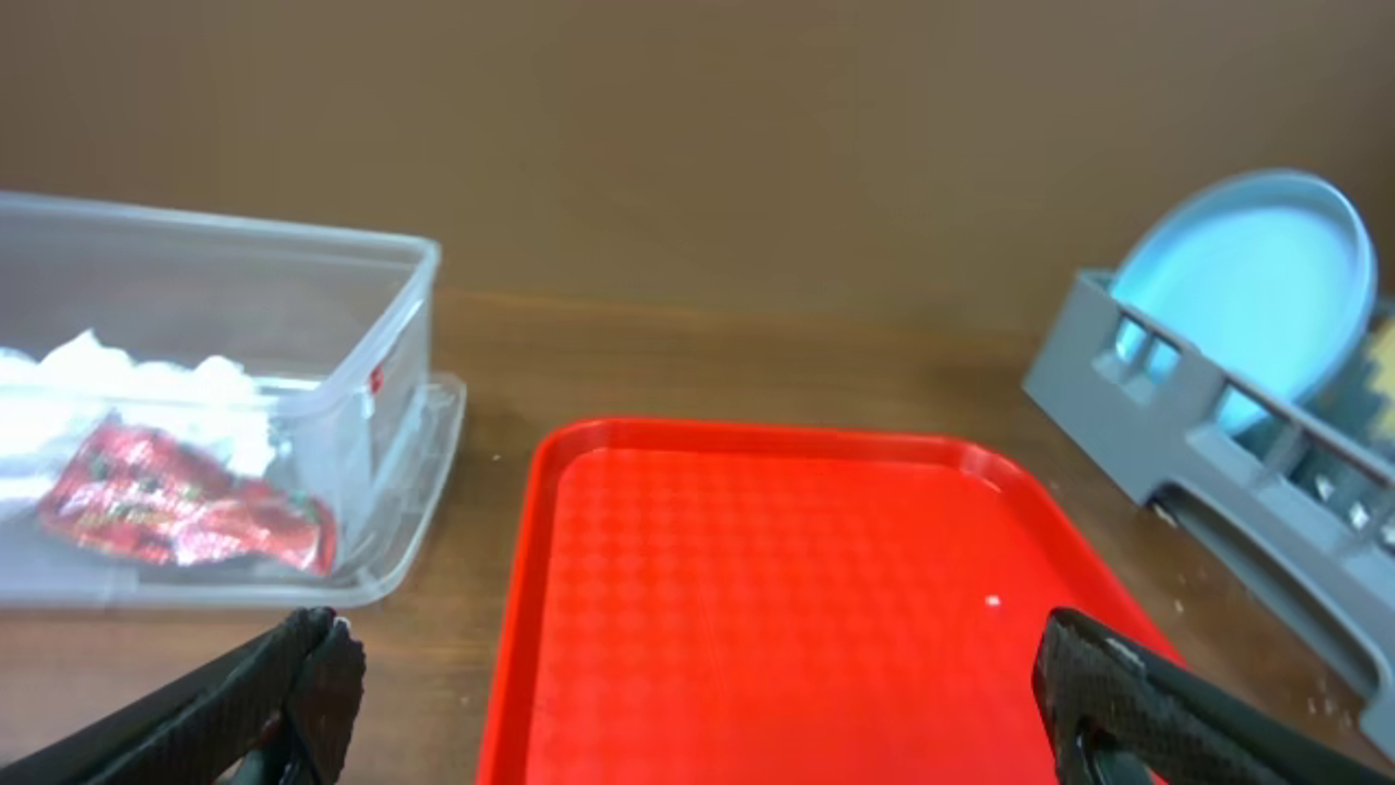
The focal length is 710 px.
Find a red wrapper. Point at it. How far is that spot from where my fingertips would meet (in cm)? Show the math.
Where the fingertips would meet: at (694, 646), depth ≈ 9.5 cm
Red wrapper: at (188, 506), depth ≈ 28.4 cm
Ahead = object depth - fingertip depth = 28.4 - 9.5 = 18.9 cm
Right of the fingertips ≈ -20.7 cm
Down from the fingertips ≈ 1.2 cm
Straight-line distance = sqrt(ahead^2 + right^2 + down^2) = sqrt(18.9^2 + (-20.7)^2 + 1.2^2) = 28.1 cm
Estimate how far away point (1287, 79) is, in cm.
58.9
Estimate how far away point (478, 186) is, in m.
0.555
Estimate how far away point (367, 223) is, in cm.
55.8
